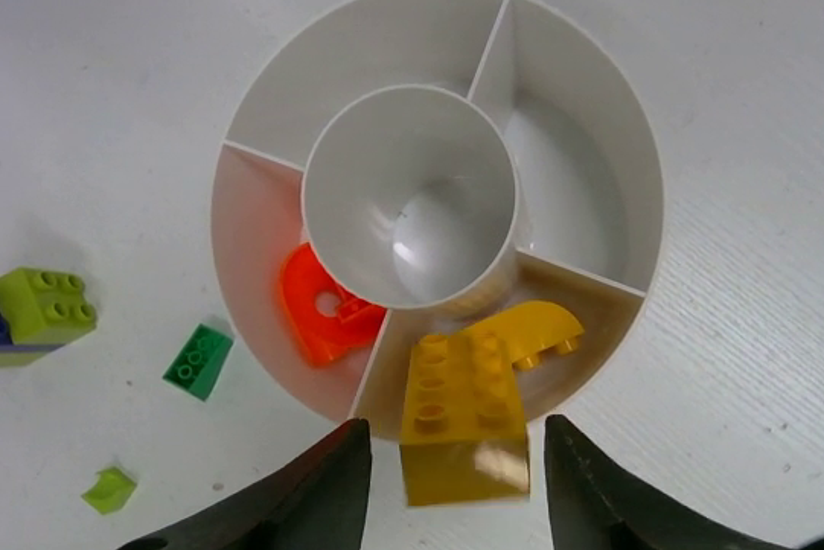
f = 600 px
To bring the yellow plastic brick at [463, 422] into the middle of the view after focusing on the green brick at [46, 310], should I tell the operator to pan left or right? right
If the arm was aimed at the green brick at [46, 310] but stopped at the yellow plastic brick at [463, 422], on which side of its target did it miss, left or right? right
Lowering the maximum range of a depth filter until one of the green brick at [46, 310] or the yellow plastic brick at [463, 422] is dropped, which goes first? the green brick
